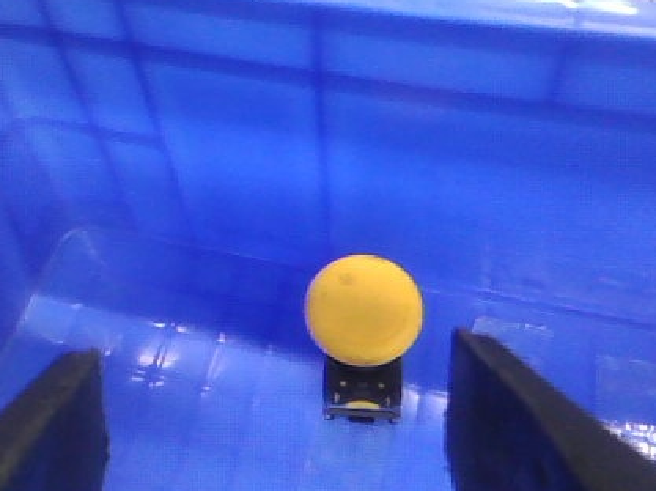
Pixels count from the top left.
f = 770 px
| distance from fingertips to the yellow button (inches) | 5.5 |
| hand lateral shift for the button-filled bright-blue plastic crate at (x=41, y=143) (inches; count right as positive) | -3.7 |
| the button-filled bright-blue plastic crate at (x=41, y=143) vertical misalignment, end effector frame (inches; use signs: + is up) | -1.0 |
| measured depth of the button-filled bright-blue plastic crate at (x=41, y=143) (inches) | 12.7 |
